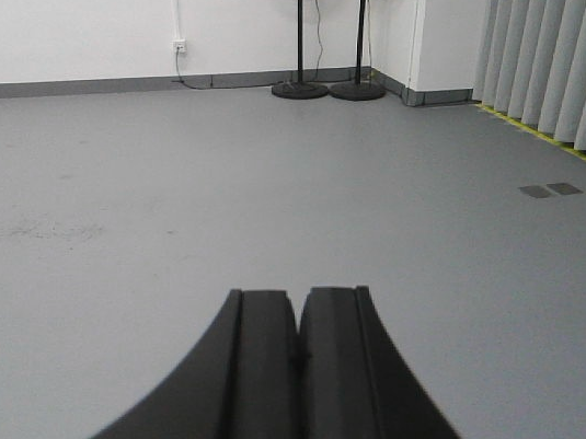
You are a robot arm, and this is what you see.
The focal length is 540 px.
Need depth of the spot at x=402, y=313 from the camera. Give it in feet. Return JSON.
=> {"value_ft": 5.2}
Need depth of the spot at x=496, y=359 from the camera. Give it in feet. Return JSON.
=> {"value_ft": 4.7}
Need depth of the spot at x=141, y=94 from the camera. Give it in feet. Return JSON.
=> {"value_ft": 11.9}
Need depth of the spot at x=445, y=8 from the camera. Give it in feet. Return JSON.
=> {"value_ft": 10.4}
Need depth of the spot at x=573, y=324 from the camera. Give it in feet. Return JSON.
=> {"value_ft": 5.1}
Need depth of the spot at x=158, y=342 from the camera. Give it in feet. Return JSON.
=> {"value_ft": 4.9}
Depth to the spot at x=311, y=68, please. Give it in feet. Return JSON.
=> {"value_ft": 12.8}
